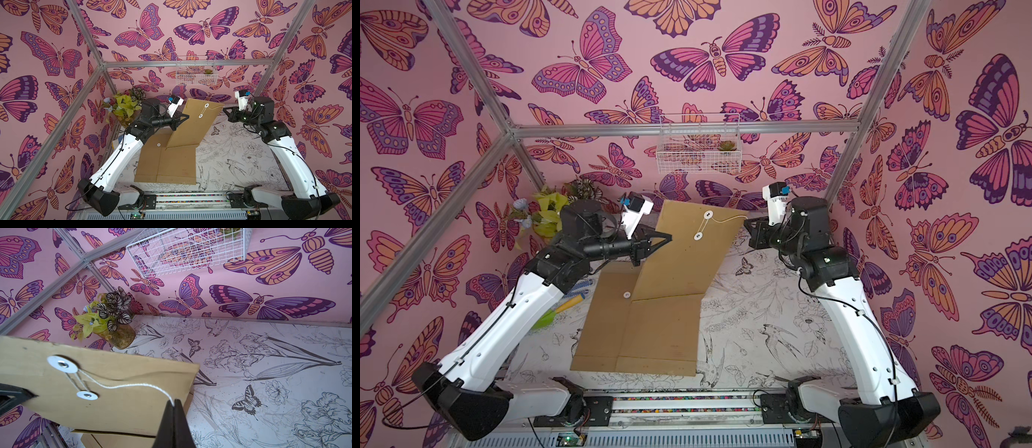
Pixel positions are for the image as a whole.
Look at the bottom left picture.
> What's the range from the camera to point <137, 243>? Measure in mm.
489mm.
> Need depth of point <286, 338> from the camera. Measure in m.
0.440m.
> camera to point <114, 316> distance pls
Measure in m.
0.570m.
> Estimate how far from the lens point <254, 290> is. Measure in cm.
45.5cm.
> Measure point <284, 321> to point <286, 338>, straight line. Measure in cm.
8.2cm.
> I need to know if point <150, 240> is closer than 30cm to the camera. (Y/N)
N.
